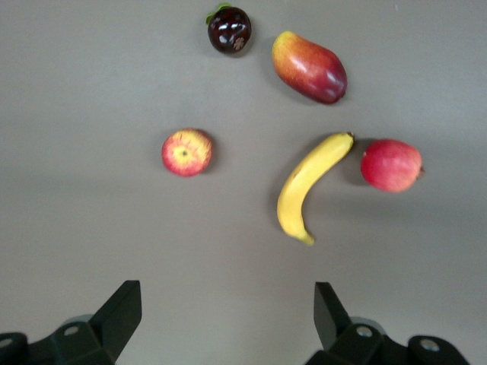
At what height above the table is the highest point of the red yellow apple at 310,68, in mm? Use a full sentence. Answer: Measured up from the table, the highest point of the red yellow apple at 310,68 is at 53 mm.
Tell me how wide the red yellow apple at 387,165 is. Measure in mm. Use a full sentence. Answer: The physical width of the red yellow apple at 387,165 comes out to 80 mm.
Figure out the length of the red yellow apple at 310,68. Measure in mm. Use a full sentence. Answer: From one end to the other, the red yellow apple at 310,68 is roughly 112 mm.
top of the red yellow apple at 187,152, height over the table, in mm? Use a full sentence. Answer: Measured up from the table, the highest point of the red yellow apple at 187,152 is at 64 mm.
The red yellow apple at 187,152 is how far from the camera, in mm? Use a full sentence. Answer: The estimated depth of the red yellow apple at 187,152 from the camera is 423 mm.
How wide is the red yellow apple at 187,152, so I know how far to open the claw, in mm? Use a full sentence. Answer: For the red yellow apple at 187,152, the width is 72 mm.
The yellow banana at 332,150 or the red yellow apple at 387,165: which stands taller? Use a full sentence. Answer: Of the yellow banana at 332,150 and the red yellow apple at 387,165, the red yellow apple is taller.
